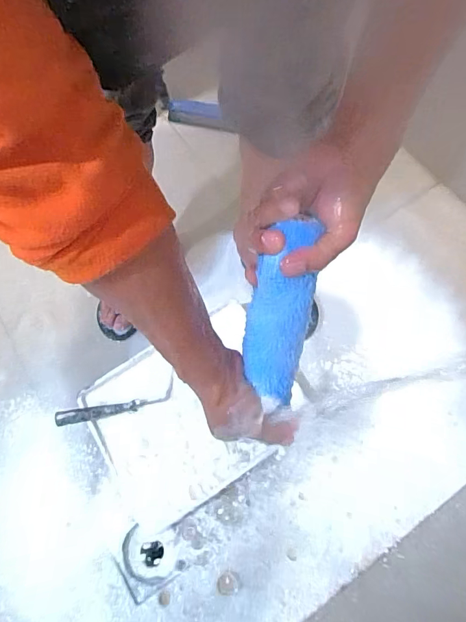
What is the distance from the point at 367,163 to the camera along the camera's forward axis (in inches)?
12.99

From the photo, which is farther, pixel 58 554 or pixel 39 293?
pixel 39 293

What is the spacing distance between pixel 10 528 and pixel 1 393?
257mm

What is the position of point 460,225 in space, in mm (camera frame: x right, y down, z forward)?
(532, -200, 960)

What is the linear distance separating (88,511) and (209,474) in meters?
0.240

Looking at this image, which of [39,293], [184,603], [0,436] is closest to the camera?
[184,603]

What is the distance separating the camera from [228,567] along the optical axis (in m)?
0.696

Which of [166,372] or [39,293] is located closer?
[166,372]

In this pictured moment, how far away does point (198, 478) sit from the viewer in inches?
27.85

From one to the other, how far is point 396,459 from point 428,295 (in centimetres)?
36.0

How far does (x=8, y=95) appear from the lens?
0.184 meters

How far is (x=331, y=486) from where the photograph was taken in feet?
2.435

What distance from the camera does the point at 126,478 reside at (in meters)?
0.739

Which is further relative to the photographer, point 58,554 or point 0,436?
point 0,436

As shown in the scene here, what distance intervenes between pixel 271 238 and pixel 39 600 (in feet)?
2.449

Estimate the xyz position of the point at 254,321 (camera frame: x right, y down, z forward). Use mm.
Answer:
(19, 10, 378)

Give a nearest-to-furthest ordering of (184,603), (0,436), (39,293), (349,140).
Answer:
(349,140) → (184,603) → (0,436) → (39,293)

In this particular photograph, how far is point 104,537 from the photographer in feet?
2.369

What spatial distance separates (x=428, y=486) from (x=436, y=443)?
0.082m

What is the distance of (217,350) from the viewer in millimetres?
381

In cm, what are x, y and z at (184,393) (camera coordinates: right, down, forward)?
(-9.0, 15.5, 76.6)

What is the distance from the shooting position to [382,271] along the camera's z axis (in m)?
0.937

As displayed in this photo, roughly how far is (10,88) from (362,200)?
257mm
